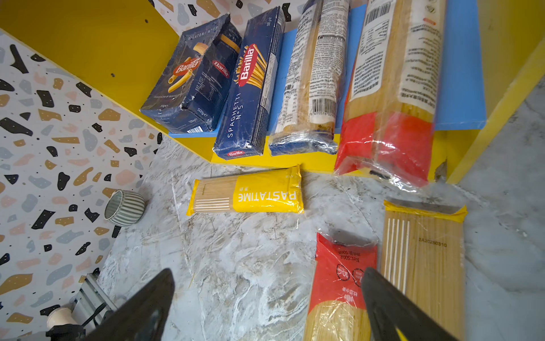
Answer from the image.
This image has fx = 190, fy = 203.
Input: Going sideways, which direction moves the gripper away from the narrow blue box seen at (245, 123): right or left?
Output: Right.
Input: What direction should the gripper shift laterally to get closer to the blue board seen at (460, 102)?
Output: Right.
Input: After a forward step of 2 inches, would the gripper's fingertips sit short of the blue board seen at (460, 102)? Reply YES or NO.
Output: YES.
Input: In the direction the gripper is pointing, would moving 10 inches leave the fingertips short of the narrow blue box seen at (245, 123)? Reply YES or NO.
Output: NO.
